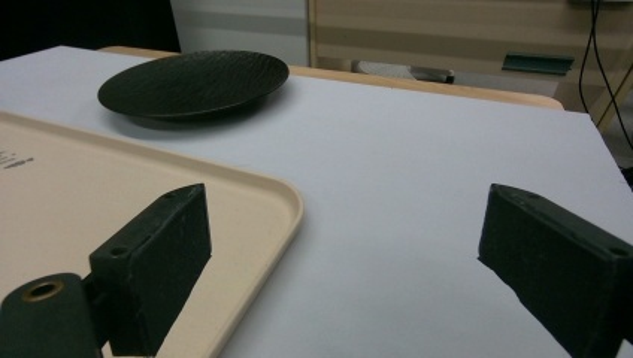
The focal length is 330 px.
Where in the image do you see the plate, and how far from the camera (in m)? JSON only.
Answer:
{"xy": [193, 82], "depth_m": 0.402}

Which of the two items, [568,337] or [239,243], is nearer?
[568,337]

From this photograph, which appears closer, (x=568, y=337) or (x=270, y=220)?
(x=568, y=337)

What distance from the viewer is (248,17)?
58.31 inches

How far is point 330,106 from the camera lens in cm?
35.9

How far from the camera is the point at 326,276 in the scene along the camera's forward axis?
180 mm

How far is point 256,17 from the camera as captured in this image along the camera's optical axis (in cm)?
146.7

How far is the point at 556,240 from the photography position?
71 millimetres

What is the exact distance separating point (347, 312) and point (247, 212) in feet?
0.312

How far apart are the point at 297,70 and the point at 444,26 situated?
1.036 m

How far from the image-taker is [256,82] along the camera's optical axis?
1.276 ft

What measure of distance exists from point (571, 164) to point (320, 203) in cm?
21.2

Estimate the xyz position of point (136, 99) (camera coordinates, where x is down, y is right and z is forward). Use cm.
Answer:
(-8.8, -19.9, 35.8)

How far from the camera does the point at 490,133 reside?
30.6cm

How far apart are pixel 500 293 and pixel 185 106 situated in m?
0.332

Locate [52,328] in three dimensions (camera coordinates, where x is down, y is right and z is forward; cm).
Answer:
(2.3, -4.0, 4.9)

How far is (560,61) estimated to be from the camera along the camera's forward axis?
119.8cm

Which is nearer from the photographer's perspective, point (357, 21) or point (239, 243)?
point (239, 243)
